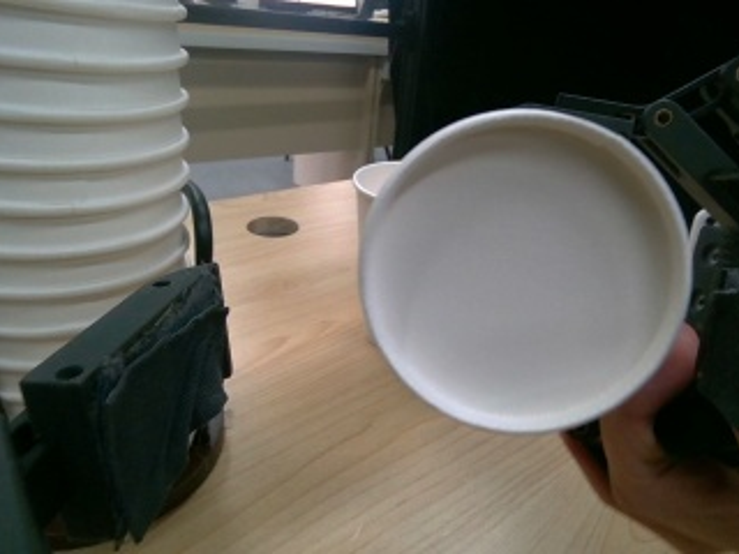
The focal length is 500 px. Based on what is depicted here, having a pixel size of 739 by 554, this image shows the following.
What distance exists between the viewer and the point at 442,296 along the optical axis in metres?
0.099

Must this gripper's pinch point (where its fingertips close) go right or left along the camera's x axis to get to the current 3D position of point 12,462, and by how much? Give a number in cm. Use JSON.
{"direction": "left", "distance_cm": 5.7}

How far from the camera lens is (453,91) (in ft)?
4.831

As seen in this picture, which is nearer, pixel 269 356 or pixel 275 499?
pixel 275 499

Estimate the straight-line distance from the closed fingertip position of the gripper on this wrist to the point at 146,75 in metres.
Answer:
0.119

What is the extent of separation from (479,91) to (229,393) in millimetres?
1316

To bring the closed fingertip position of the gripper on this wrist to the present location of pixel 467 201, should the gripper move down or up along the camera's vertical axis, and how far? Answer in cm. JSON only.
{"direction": "up", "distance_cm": 2.2}

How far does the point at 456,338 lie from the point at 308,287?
310 millimetres

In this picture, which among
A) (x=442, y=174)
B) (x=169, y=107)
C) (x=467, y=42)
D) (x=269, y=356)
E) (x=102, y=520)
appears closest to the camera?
(x=102, y=520)

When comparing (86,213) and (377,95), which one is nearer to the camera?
(86,213)

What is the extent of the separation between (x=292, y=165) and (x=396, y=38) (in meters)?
1.209

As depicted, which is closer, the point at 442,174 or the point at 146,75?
the point at 442,174

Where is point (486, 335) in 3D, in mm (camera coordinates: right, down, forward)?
(23, 12, 99)

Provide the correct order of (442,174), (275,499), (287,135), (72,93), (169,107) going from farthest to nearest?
(287,135) → (275,499) → (169,107) → (72,93) → (442,174)

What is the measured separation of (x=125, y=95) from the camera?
0.504 feet

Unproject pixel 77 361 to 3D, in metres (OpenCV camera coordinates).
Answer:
(-0.036, 0.010, 0.064)

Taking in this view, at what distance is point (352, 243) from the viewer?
0.479 metres

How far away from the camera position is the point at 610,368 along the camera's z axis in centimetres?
9.4

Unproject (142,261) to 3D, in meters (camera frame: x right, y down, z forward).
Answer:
(-0.078, -0.005, 0.180)

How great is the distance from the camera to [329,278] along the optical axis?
41.6 centimetres

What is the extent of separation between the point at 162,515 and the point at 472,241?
0.200 m

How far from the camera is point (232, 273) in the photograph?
412mm

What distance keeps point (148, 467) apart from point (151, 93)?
5.08 inches

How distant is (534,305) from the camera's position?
9.7 cm

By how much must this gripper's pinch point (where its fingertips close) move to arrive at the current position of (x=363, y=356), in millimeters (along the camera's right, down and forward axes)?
(-22, 45, 217)

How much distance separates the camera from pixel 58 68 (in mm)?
139
